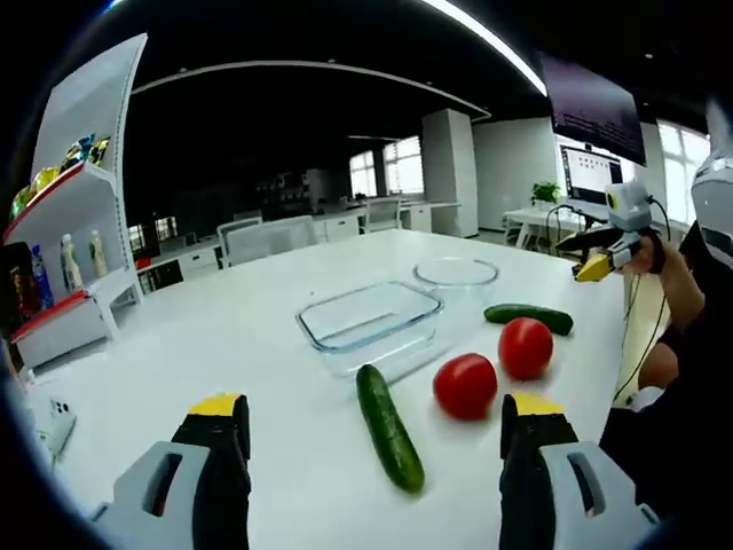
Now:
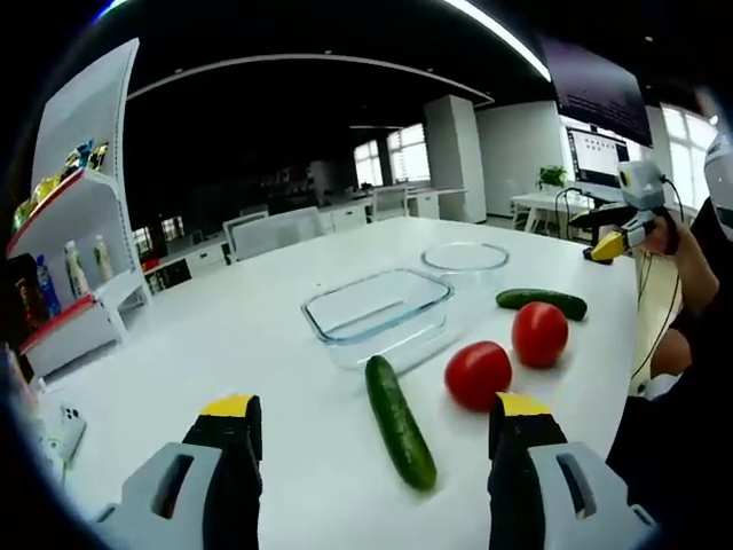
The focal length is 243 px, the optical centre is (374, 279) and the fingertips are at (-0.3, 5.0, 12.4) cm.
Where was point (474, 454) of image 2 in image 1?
[462, 459]
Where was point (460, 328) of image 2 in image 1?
[449, 340]
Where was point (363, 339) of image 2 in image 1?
[355, 348]
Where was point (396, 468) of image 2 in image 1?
[386, 471]
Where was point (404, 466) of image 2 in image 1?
[394, 470]
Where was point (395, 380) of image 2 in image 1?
[385, 389]
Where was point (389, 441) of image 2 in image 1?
[379, 445]
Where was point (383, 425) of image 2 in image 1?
[373, 430]
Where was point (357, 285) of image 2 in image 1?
[351, 296]
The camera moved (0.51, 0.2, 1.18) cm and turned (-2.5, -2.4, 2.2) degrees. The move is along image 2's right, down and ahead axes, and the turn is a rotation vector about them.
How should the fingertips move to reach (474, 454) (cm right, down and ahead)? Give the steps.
Match in image 1: (462, 459)
Lens distortion: too large to triangulate
Estimated depth ~ 15.3 cm
Right of the camera ~ 8.5 cm
Down from the camera ~ 14.9 cm
Offset = (right, down, depth) - fingertips = (8.5, 14.9, 15.3) - (-0.3, 5.0, 12.4) = (8.8, 9.9, 2.9) cm
Between the fingers? no
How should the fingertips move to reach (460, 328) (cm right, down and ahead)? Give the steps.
Match in image 1: (449, 340)
Lens distortion: small
Without the rotation = (449, 340) rotated by (2.5, 2.4, -2.2) degrees = (462, 327)
Disparity in x = 462 - 460 = 2 px, too small to triangulate
Estimated depth ~ 32.9 cm
Right of the camera ~ 12.4 cm
Down from the camera ~ 7.1 cm
Offset = (right, down, depth) - fingertips = (12.4, 7.1, 32.9) - (-0.3, 5.0, 12.4) = (12.7, 2.1, 20.5) cm
Between the fingers? no
